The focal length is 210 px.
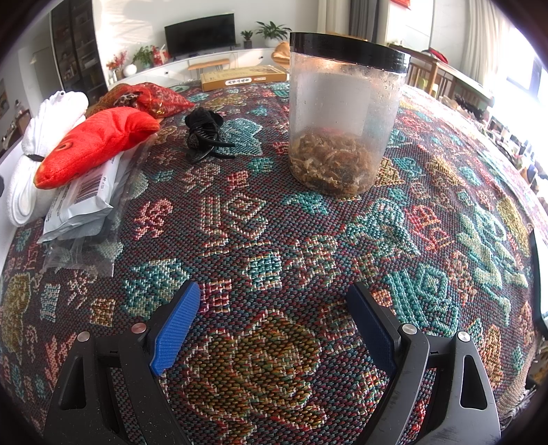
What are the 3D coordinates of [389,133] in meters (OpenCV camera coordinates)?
(0.082, -0.064, 0.128)

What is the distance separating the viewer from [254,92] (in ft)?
1.11

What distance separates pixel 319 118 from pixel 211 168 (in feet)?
0.36

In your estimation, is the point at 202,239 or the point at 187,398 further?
the point at 202,239

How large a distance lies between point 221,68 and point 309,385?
109.57 inches

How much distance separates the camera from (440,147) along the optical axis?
0.788 ft

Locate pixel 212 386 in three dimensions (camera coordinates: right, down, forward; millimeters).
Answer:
(-30, 82, 81)

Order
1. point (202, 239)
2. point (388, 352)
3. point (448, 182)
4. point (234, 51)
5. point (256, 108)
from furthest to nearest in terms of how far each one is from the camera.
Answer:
point (234, 51) → point (256, 108) → point (448, 182) → point (202, 239) → point (388, 352)

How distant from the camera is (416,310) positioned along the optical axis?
102 mm

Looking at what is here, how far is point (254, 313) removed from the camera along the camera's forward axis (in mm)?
108

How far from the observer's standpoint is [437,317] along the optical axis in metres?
0.10

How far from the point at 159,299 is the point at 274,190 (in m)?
0.12

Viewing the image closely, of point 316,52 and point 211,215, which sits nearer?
point 316,52

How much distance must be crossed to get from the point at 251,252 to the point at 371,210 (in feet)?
0.32

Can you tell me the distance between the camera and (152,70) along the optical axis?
1.83m

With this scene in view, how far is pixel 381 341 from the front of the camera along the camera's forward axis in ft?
0.22

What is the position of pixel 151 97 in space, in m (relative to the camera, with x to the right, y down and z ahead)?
(-0.156, -0.161, 0.207)

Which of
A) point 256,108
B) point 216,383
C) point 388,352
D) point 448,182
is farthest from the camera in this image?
point 256,108

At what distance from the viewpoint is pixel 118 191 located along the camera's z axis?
0.565ft

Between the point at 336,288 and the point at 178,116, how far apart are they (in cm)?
32.0

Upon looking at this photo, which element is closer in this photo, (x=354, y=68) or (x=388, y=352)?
(x=388, y=352)

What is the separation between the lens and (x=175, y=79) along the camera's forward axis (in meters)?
2.00

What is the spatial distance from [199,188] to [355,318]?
0.15m
